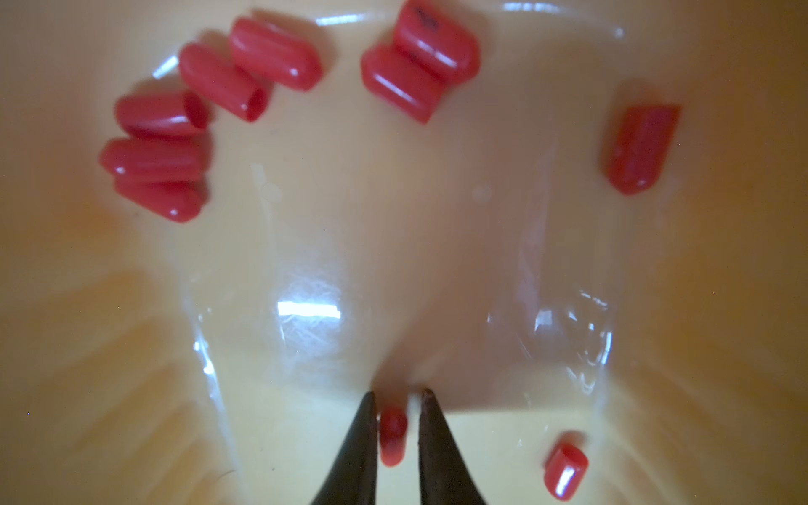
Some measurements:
The displacement from the fingertips to the tenth sleeve @ (x=392, y=430) in the end-effector frame is 0.2 centimeters left, 0.7 centimeters down and 0.2 centimeters back.
